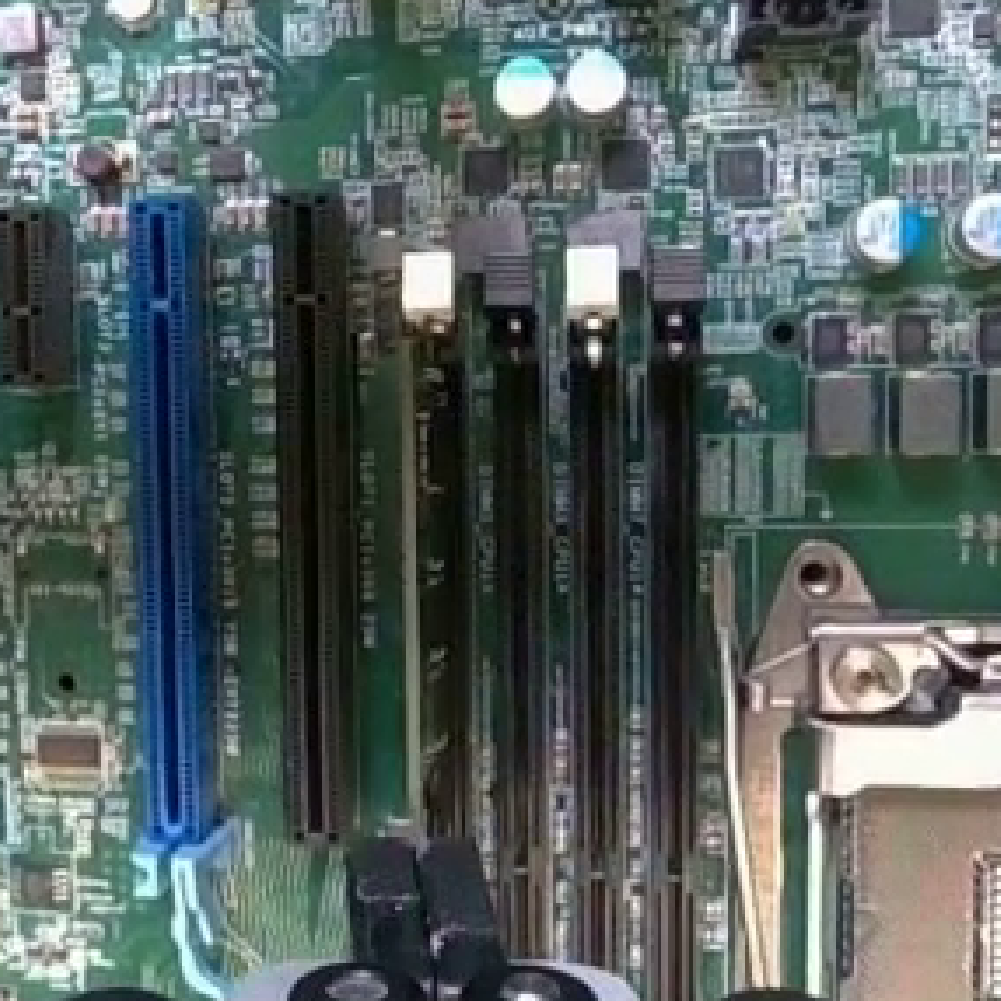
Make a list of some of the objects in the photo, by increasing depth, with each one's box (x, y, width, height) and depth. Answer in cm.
silver cylindrical capacitor: [844, 196, 80, 77], 17.2 cm
silver cylindrical capacitor: [564, 49, 66, 77], 17.7 cm
black RAM slot: [570, 332, 60, 638], 18.1 cm
black RAM slot: [270, 192, 90, 648], 18.7 cm
blue PCIe slot: [130, 196, 87, 654], 18.8 cm

